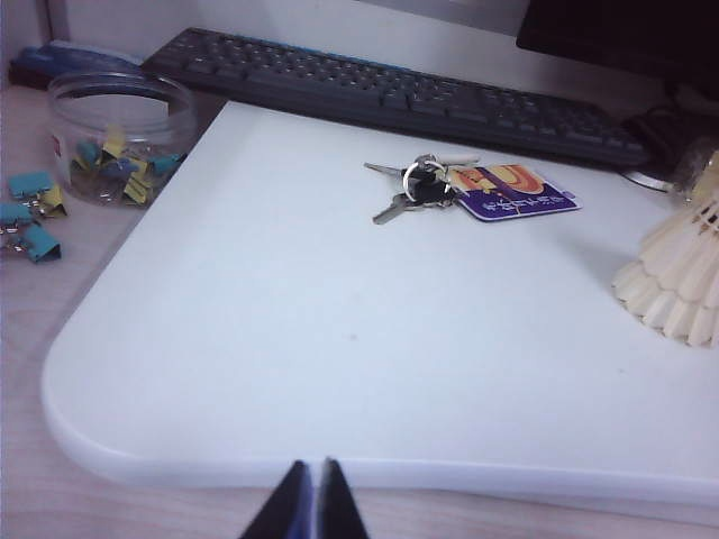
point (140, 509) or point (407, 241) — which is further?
point (407, 241)

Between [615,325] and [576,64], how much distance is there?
1.192ft

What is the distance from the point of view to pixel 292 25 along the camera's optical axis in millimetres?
532

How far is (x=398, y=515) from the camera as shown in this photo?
23.5 centimetres

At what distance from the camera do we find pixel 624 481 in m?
0.211

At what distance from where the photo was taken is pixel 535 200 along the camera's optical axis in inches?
15.23

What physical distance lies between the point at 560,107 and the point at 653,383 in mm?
344

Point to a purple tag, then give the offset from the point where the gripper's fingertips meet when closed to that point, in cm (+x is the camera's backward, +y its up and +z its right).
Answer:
[466, 189], offset (-28.3, 9.9, 8.2)

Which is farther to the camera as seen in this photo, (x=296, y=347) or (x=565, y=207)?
(x=565, y=207)

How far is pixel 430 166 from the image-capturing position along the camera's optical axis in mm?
357

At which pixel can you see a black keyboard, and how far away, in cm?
(393, 94), 45.7 cm

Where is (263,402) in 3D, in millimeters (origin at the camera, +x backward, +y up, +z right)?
(-203, -52, -42)

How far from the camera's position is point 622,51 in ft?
1.459

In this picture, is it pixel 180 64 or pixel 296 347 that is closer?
pixel 296 347

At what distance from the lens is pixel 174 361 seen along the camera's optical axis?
0.210 m

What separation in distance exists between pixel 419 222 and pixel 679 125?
0.341 metres

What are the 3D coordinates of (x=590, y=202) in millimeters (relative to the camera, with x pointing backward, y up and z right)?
(-414, 55, 179)

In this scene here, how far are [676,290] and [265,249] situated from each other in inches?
8.93

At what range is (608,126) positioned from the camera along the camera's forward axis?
491 mm
